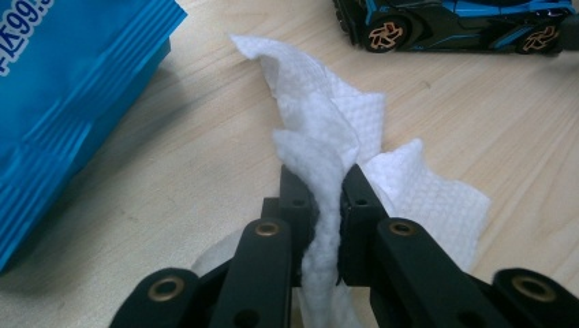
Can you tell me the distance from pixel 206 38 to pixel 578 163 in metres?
0.191

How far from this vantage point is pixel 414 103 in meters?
0.146

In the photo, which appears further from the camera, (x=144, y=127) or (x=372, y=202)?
(x=144, y=127)

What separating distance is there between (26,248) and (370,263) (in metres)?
0.112

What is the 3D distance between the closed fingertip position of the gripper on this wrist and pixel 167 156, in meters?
0.060

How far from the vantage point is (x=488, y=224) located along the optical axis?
11.8 cm

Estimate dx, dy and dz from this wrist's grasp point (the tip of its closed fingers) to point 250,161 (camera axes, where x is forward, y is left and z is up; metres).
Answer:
(0.009, 0.026, 0.008)

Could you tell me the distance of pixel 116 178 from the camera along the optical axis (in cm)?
11.4

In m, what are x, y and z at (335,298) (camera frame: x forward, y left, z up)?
(0.079, -0.012, -0.036)

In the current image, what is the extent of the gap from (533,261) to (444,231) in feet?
0.166

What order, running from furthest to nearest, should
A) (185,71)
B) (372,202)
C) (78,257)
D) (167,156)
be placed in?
(185,71), (167,156), (78,257), (372,202)

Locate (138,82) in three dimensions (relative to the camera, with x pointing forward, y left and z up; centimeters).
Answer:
(11.5, 5.9, 3.2)

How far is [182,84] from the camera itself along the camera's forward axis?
137 millimetres

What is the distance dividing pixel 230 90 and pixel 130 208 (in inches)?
2.61

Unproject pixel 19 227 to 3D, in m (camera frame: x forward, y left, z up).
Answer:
(0.079, 0.073, -0.017)

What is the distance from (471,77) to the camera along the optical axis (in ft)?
0.523

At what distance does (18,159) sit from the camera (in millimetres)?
80

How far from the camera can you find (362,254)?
7.6 cm

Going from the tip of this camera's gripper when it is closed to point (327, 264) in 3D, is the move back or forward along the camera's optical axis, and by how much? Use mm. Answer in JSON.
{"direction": "back", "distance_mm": 37}

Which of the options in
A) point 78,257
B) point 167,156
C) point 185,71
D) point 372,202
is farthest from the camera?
point 185,71

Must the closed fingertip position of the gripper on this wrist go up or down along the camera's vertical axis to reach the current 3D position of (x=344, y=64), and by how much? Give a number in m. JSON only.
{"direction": "up", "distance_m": 0.059}

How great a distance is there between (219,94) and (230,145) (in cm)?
2.8

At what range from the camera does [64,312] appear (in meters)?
0.092

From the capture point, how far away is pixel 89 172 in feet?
0.372

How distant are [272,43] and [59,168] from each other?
8.9 centimetres

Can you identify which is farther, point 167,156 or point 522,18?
point 522,18
